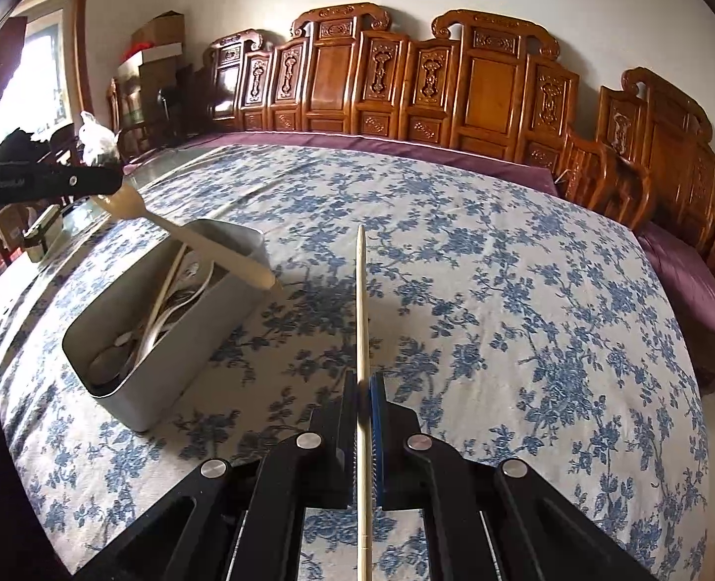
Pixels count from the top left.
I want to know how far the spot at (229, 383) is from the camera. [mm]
214 mm.
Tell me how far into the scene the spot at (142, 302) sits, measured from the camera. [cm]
26.1 cm.
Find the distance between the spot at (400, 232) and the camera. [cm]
37.1 cm.
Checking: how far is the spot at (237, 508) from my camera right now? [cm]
5.9 cm.
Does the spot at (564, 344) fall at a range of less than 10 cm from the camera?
Nope.
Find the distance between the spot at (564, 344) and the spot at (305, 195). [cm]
40.4 cm.
